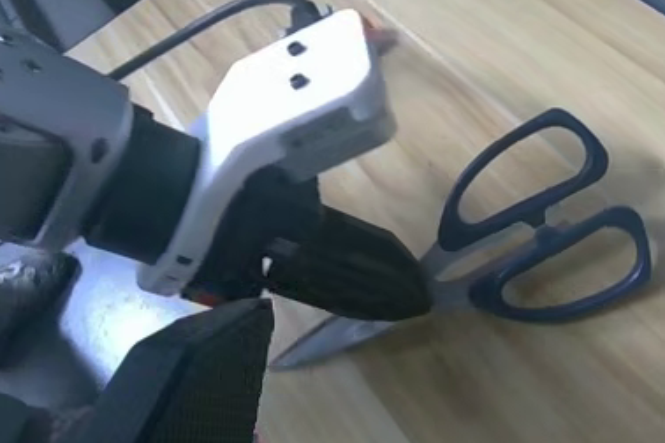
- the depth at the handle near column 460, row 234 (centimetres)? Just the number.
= 32.0
